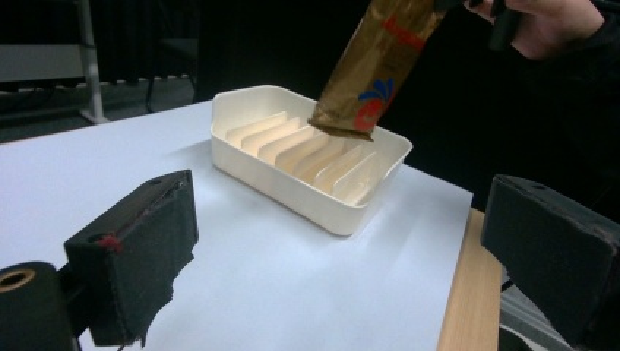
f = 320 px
point-to-point distance the spot at pixel (456,142)–the packet at (373,69) (inches) = 18.9
point-to-point distance the spot at pixel (315,318)–the spot at pixel (587,261) (inches) = 9.0
point-to-point distance the spot at pixel (189,307)–the spot at pixel (56,31) (inches) = 77.0
point-to-point distance the spot at pixel (56,95)–the spot at pixel (473,309) (inches) = 88.4
the spot at pixel (56,31) range from camera (inches) = 62.0
viewer distance to the packet at (373,69) (inches) = 11.3
